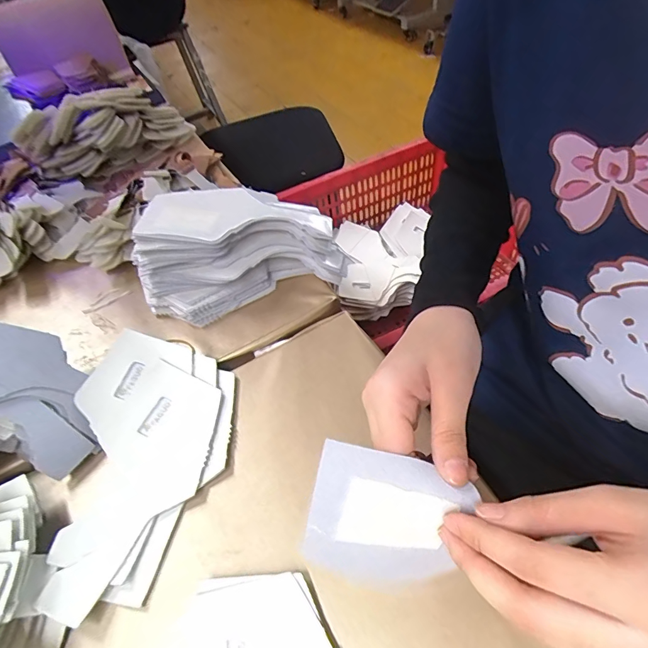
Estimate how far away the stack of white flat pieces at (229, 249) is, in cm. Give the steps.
Edges: (137, 275), (328, 217)
Real size ≈ 20.5 cm
Apparent size = sqrt((328 - 137)^2 + (275 - 217)^2) = 200 px
Focal length ≈ 420 px
Distance from the camera = focal length * real size / apparent size = 420 * 20.5 / 200 = 43.0 cm
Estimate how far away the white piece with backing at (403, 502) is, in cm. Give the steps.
Edges: (318, 466), (480, 502)
Real size ≈ 8.6 cm
Apparent size = sqrt((480 - 318)^2 + (502 - 466)^2) = 166 px
Distance from the camera = focal length * real size / apparent size = 420 * 8.6 / 166 = 21.8 cm
